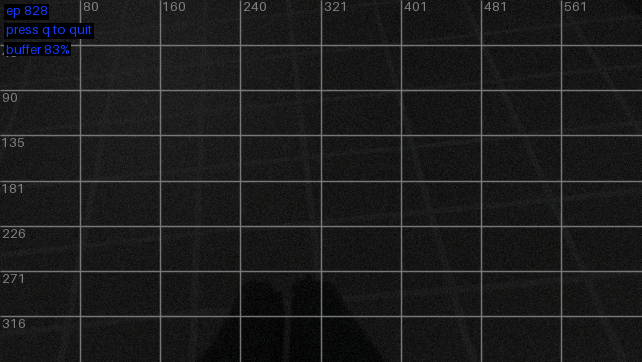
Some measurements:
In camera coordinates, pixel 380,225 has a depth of 0.31 m.
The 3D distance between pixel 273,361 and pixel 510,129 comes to 0.28 m.
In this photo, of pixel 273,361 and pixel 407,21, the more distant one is pixel 407,21.
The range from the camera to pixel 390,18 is 0.42 m.
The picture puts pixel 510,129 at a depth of 0.35 m.
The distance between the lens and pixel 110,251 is 0.31 m.
